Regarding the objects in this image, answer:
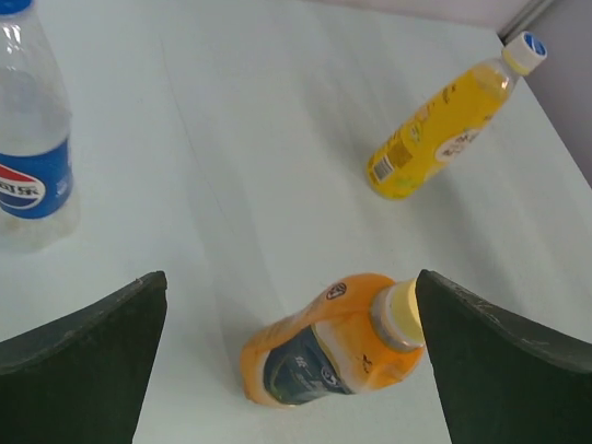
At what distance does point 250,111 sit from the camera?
50.4cm

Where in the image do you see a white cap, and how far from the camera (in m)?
(524, 50), 0.360 m

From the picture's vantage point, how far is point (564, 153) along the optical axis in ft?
2.445

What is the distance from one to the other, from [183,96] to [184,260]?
0.195 m

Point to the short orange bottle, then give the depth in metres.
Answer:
(325,346), 0.237 metres

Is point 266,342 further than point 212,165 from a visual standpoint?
No

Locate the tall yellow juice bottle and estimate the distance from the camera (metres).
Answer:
[440,132], 0.439 metres

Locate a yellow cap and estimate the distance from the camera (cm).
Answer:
(407, 313), 19.6 cm

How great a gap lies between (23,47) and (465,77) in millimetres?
364

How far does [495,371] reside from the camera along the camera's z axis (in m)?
0.092

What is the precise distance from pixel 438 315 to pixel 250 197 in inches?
13.52

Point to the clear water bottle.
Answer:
[13, 127]

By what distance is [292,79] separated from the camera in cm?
55.7

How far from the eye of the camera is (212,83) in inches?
19.72

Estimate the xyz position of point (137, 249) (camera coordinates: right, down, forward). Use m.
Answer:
(-0.142, 0.025, 0.380)

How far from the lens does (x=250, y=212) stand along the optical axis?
44.2 centimetres

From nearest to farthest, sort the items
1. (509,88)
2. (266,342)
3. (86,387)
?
(86,387) < (266,342) < (509,88)

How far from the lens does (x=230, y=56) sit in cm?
53.1

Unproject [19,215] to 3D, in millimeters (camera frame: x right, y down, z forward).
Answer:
(-194, -4, 296)

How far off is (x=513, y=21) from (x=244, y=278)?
0.806 m

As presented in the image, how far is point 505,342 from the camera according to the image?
88 millimetres

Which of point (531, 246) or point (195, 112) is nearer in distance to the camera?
point (195, 112)
